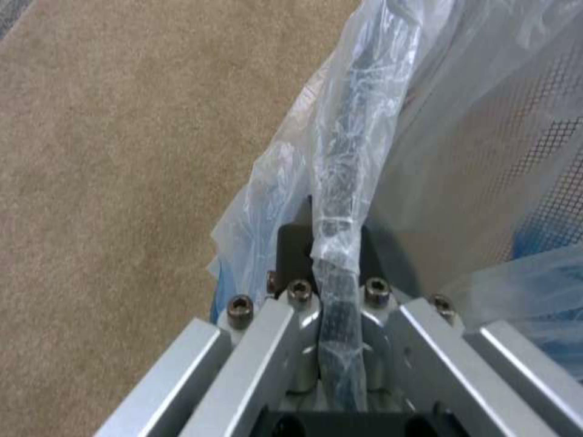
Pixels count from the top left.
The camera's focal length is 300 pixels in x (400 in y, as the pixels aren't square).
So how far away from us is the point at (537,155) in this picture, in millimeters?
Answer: 186
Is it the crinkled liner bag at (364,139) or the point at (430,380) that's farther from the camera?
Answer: crinkled liner bag at (364,139)
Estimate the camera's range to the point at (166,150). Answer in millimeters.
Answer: 413
